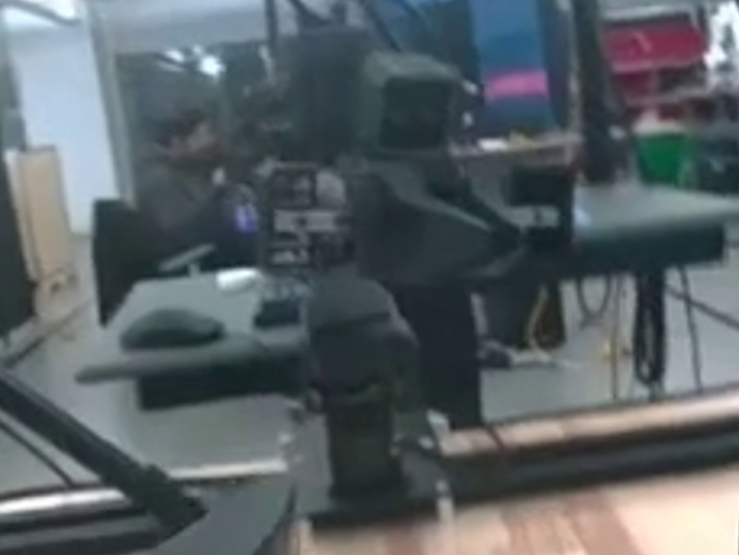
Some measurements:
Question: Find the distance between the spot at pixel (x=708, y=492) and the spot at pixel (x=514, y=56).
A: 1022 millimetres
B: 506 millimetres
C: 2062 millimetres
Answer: B

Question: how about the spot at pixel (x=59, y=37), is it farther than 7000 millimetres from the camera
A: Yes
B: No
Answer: B

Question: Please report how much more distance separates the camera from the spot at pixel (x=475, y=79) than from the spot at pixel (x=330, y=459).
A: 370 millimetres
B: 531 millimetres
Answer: A

